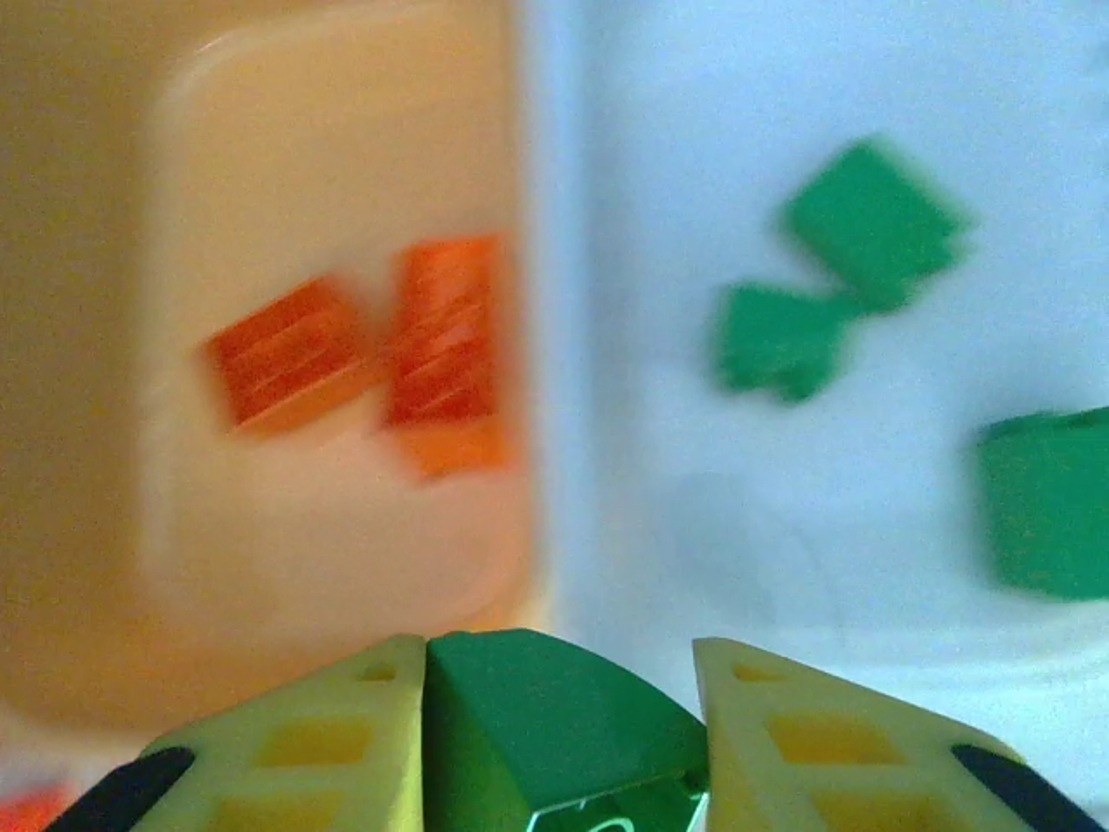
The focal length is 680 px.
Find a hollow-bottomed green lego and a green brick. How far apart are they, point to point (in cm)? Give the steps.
Hollow-bottomed green lego: pixel (1042, 460), depth ≈ 15.3 cm
Green brick: pixel (872, 217), depth ≈ 18.1 cm
Gap across the image ≈ 6.9 cm
Depth gap = 18.1 - 15.3 = 2.8 cm
Straight-line distance = √(gap across the image² + depth gap²) = √(6.9² + 2.8²) = 7.4 cm
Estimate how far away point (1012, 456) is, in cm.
16.2
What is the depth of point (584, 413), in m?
0.20
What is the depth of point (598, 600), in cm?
20.0
